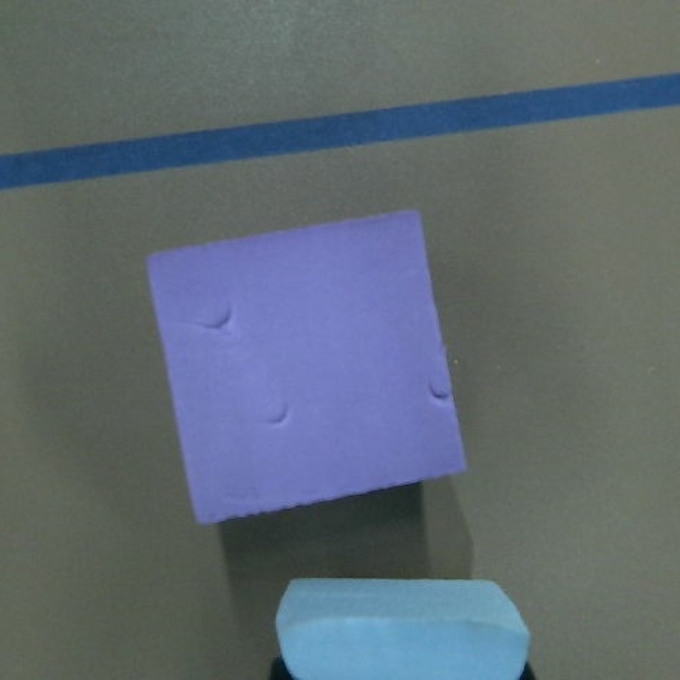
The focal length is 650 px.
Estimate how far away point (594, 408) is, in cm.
21.2
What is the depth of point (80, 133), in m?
0.20
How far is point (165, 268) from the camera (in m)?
0.14
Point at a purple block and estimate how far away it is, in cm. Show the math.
Position in the image: (305, 350)
Endpoints: (171, 390), (440, 340)
Size in the image = √((440 − 171)² + (390 − 340)²) = 274 px
Physical size ≈ 6.0 cm
Distance = focal length × physical size / size in the image = 650 × 6.0 / 274 = 14.2 cm
